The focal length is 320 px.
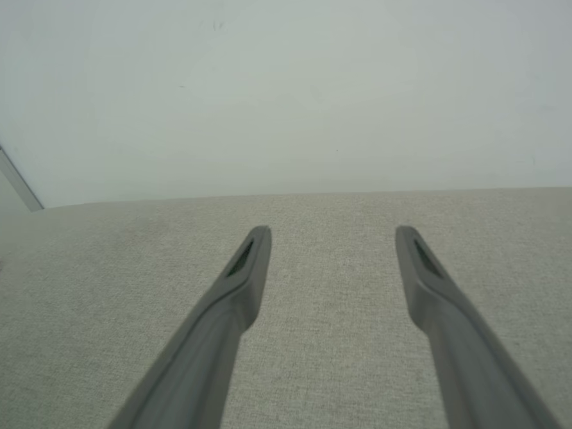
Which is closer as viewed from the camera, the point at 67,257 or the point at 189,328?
the point at 189,328

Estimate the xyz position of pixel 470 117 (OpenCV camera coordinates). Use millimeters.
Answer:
(322, -172, 510)

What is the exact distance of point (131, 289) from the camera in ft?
1.18

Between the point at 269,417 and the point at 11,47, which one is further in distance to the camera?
the point at 11,47

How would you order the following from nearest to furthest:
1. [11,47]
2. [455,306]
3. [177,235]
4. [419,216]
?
[455,306], [419,216], [177,235], [11,47]

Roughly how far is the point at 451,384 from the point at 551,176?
0.66m

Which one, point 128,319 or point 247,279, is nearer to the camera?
point 247,279

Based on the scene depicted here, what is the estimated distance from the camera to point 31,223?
0.61 m

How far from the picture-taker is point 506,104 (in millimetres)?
482

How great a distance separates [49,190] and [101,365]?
777 millimetres

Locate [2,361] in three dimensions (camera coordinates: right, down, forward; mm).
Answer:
(-264, 138, 312)

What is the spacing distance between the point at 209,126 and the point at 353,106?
29.3cm

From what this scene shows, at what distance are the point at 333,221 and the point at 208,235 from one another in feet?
0.54

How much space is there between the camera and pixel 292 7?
0.50m

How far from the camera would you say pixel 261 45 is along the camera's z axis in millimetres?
548

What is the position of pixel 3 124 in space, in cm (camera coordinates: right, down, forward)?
(-66.5, -21.2, 79.9)

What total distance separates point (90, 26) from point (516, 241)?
30.71 inches

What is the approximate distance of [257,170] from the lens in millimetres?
681

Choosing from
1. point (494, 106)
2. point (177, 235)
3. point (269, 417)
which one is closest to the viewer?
point (269, 417)

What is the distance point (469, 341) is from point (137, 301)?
34.4 centimetres

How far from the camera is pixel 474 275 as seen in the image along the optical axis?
0.899ft

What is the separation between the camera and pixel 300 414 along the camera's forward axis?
210 millimetres

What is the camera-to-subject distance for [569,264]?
262 millimetres
